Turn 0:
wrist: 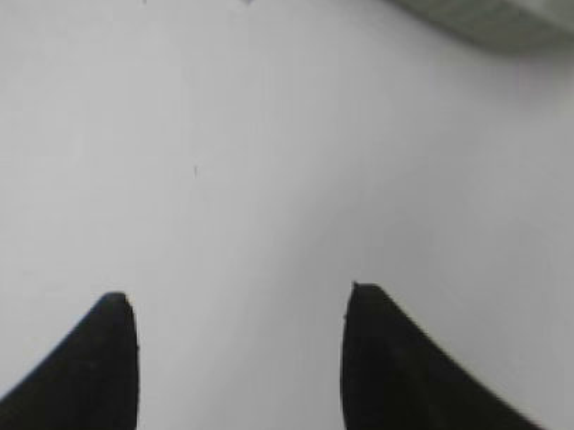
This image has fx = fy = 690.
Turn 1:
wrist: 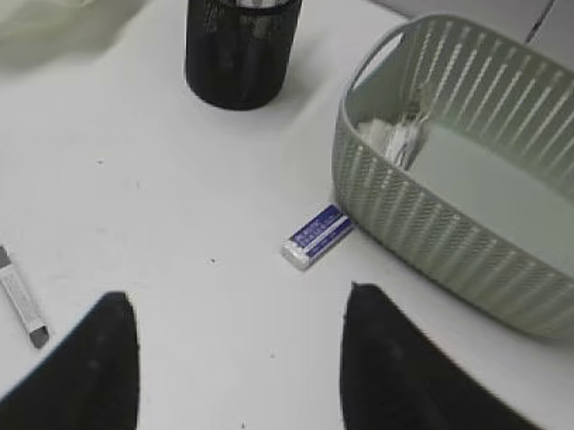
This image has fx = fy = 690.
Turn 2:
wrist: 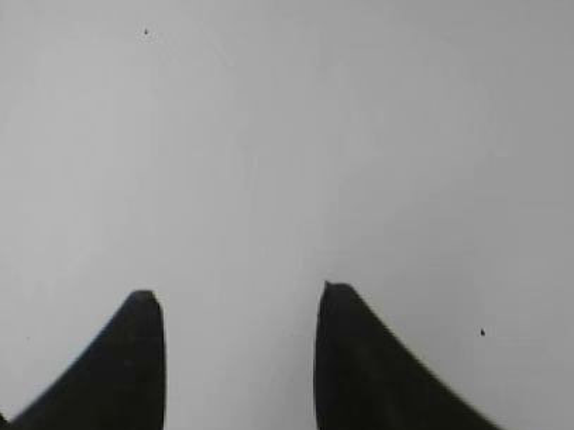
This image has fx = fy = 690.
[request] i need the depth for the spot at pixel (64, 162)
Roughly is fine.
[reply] about 341 millimetres
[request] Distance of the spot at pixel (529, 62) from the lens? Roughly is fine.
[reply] about 393 millimetres
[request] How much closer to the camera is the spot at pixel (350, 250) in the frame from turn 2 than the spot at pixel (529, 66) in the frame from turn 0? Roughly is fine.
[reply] 61 millimetres
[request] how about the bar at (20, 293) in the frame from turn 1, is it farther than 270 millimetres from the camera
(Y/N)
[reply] Y
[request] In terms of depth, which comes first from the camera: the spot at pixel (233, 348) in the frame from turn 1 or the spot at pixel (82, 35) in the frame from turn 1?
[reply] the spot at pixel (233, 348) in the frame from turn 1
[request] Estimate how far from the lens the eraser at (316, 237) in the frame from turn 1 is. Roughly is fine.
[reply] about 442 millimetres
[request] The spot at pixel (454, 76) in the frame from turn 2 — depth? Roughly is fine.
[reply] about 384 millimetres
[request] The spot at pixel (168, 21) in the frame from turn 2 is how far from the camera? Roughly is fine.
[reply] about 357 millimetres
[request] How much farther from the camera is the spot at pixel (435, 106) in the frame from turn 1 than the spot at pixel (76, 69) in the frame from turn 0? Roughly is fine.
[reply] 131 millimetres
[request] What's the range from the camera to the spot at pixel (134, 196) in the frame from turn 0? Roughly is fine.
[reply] about 383 millimetres
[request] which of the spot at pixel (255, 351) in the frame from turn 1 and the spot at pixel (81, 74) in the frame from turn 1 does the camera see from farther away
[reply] the spot at pixel (81, 74) in the frame from turn 1
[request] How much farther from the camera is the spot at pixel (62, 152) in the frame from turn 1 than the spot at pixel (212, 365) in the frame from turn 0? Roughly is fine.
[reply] 66 millimetres
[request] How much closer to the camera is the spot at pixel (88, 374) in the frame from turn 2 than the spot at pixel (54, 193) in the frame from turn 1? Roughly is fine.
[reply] 353 millimetres
